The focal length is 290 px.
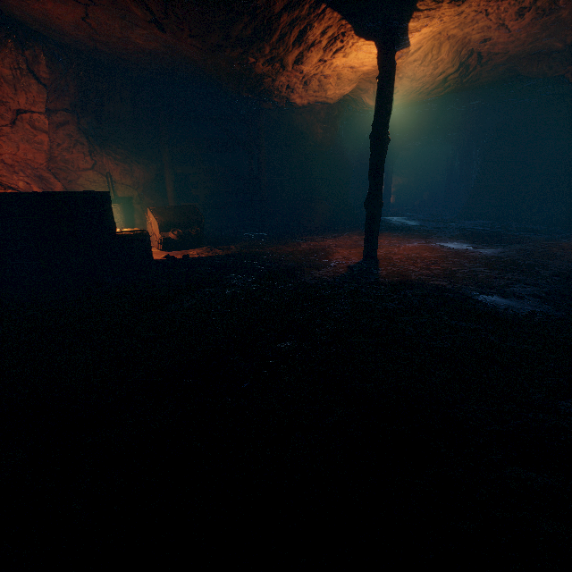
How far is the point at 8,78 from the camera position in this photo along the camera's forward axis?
21.9 feet

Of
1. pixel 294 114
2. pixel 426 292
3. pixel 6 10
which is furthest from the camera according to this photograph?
pixel 294 114

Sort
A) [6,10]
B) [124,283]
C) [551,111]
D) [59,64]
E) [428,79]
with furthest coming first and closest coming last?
1. [551,111]
2. [428,79]
3. [59,64]
4. [6,10]
5. [124,283]

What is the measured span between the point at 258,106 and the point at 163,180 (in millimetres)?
4936

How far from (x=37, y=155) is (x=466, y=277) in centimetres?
1172

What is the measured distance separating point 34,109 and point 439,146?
22.9m

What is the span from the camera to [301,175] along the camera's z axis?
13.4 meters

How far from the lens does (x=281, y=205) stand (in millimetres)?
12398

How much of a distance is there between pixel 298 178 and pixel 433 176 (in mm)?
15788

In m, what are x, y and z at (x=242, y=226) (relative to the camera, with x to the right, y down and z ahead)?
(-1.89, -2.59, 12.48)

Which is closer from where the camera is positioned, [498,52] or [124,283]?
[124,283]

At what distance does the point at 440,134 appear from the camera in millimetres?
16391

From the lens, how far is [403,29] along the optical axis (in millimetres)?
5844

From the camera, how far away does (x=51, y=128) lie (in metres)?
8.41

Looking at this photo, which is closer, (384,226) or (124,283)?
(124,283)

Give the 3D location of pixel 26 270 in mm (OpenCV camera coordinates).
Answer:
(-5638, -340, 6211)

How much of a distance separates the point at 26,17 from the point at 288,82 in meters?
5.83

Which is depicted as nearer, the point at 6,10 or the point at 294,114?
the point at 6,10

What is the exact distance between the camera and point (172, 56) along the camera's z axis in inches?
291

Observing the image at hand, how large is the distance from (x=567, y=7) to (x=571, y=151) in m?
10.2

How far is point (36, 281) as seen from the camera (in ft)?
18.8

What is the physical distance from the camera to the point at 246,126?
11438 mm

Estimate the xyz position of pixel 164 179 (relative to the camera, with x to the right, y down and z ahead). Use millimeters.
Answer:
(-5035, -4408, 11805)
